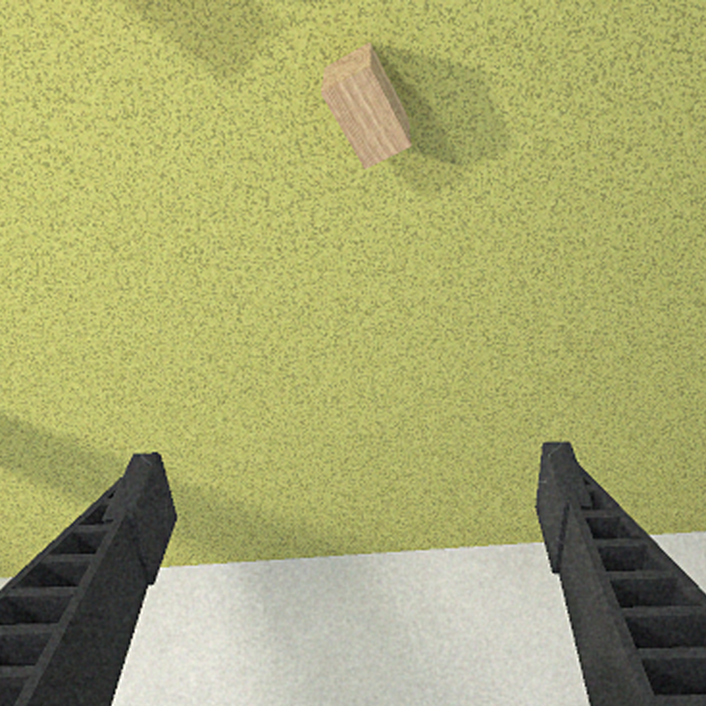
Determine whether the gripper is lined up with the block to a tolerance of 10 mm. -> No
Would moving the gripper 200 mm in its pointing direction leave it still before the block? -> Yes
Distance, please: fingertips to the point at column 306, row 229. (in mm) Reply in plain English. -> Straight-line range from the fingertips to the point at column 306, row 229: 335 mm.
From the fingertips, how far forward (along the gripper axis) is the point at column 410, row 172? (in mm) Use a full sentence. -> The remaining forward travel before the fingers are even with the point at column 410, row 172 is 320 mm.
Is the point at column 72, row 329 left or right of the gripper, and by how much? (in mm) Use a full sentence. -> With respect to the gripper tips, the lateral displacement of the point at column 72, row 329 is 224 mm to the left.
